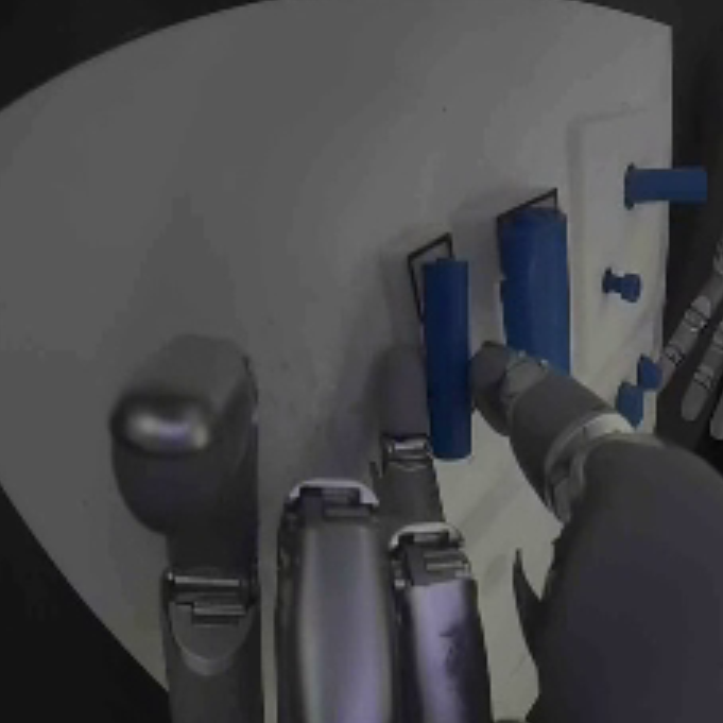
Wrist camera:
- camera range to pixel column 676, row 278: 34 centimetres
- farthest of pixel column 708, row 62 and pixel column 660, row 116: pixel column 708, row 62
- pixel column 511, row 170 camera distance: 18 centimetres
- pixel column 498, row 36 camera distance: 16 centimetres
